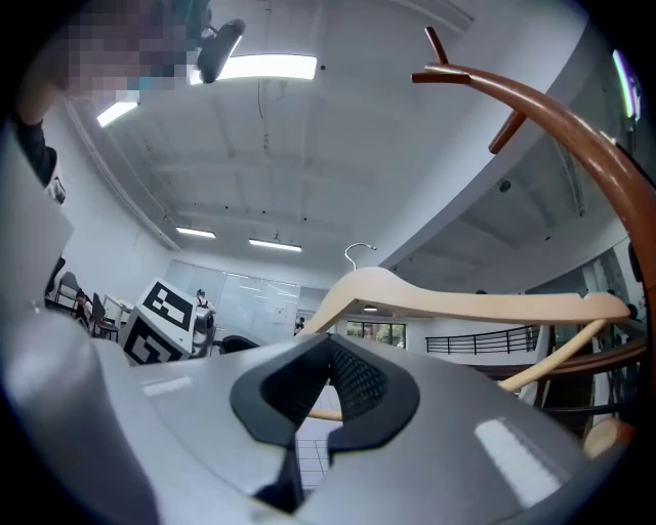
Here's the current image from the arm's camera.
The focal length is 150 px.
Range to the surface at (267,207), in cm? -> Roughly 331.4 cm from the viewpoint.
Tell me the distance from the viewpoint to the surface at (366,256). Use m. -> The depth is 2.615 m.
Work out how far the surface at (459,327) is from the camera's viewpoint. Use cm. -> Its depth is about 459.5 cm.
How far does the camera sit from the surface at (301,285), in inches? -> That's 160.0 in.
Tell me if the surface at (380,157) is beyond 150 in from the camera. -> no
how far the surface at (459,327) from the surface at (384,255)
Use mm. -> Somewhere around 5639 mm.
